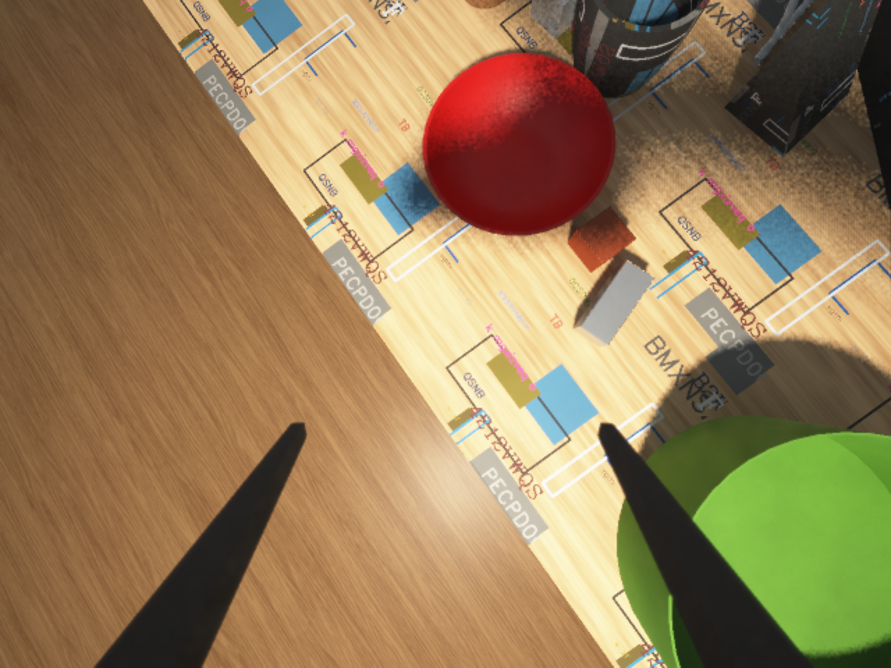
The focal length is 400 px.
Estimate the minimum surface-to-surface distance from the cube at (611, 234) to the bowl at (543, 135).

9 millimetres

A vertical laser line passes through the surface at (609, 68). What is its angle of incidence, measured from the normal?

84 deg

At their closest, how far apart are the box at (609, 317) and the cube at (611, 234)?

8 millimetres

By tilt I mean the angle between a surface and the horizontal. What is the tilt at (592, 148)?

52 deg

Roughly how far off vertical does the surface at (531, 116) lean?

58 deg

